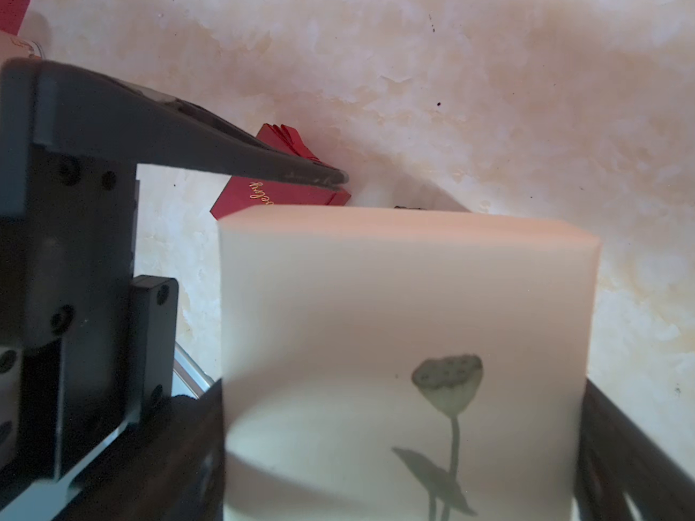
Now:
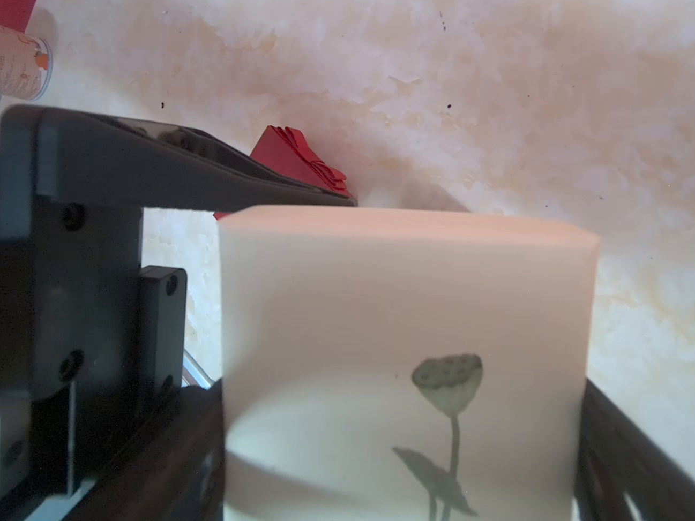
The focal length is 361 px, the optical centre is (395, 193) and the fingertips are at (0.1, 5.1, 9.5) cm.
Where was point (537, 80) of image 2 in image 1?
[521, 78]
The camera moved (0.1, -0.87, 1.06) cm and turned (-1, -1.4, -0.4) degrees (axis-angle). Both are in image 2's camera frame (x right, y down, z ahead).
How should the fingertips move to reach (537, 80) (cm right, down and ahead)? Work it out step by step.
In image 1: (521, 78)
Lens distortion: small
With the camera's turn undone = (521, 78) rotated by (1, 1.4, 0.4) degrees = (533, 71)
Shift in y = 71 - 80 = -9 px, too small to triangulate
Depth by eye ~ 24.1 cm
Right of the camera ~ 9.5 cm
Down from the camera ~ -7.1 cm
From the fingertips = (right, down, depth) - fingertips = (9.5, -7.1, 24.1) - (0.1, 5.1, 9.5) = (9.4, -12.2, 14.6) cm
Is that point where the fingertips would close? no
